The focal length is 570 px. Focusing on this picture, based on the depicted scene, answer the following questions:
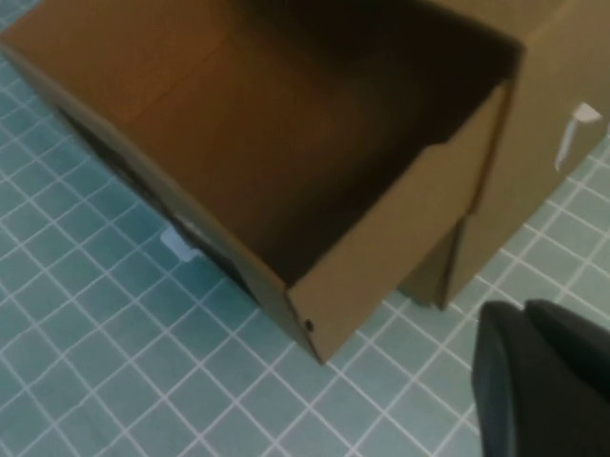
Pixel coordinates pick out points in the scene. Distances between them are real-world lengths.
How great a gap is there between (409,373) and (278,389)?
11.3 cm

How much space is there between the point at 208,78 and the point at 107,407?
318 millimetres

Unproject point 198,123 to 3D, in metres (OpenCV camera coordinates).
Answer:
(-0.094, -0.106, 0.546)

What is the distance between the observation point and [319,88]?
0.535 meters

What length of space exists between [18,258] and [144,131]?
0.191m

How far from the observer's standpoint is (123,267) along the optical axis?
581 mm

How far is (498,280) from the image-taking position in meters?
0.549

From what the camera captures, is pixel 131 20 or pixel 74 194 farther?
pixel 74 194

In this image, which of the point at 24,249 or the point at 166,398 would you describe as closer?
the point at 166,398

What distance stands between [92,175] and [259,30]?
25.2cm

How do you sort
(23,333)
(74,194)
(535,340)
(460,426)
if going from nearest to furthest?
(535,340)
(460,426)
(23,333)
(74,194)

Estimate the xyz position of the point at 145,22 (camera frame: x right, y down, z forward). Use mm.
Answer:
(-134, -188, 510)

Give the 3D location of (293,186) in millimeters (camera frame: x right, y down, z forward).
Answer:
(-4, -43, 497)

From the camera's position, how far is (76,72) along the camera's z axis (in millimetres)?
493

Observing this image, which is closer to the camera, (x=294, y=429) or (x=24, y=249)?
(x=294, y=429)

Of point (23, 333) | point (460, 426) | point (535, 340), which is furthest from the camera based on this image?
point (23, 333)

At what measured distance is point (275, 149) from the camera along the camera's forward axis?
517 millimetres

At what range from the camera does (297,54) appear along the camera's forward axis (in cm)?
55.7

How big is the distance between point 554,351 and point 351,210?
398 mm

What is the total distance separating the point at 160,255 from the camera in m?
0.586

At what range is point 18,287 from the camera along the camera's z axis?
1.888 feet

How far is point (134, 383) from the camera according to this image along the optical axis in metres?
0.508

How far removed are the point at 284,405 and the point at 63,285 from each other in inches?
9.99
